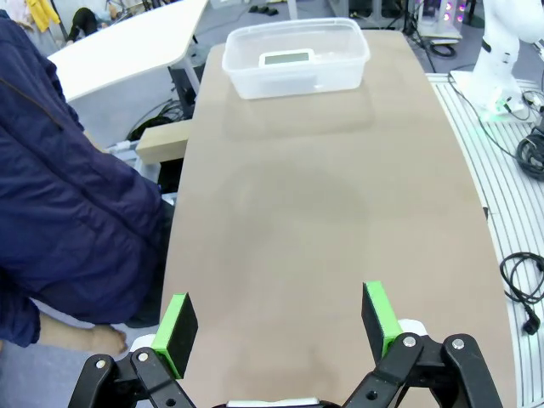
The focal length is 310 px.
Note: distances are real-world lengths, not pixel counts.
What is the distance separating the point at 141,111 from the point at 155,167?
0.740 meters

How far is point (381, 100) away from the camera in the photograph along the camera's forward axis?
25.74 inches

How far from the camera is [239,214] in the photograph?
1.845 feet

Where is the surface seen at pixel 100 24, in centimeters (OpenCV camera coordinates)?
(-235.4, -249.6, 317.6)

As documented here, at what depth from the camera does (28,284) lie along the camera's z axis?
1.360 feet

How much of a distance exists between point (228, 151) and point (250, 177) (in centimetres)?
8.7

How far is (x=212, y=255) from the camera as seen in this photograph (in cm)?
53.0

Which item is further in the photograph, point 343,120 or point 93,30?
point 93,30

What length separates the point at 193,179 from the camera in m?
0.618

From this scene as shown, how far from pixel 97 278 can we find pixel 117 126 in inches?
80.37

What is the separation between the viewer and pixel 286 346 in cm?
43.8

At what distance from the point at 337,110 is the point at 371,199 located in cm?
23.4

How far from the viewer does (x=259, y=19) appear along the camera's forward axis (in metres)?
2.735

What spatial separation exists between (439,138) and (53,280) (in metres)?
0.809

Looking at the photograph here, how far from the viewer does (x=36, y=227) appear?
390mm

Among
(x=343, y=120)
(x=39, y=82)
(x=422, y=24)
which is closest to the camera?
(x=39, y=82)

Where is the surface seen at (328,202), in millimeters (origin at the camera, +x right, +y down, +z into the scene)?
(97, -10, 547)

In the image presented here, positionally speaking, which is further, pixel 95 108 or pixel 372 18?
pixel 95 108

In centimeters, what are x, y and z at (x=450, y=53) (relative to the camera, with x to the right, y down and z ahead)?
(147.8, -130.1, 205.8)

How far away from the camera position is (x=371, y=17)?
86.63 inches

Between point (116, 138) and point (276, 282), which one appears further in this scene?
point (116, 138)

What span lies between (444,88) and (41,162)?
1072 mm

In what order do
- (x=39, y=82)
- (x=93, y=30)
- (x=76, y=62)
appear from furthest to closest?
(x=93, y=30) > (x=76, y=62) > (x=39, y=82)
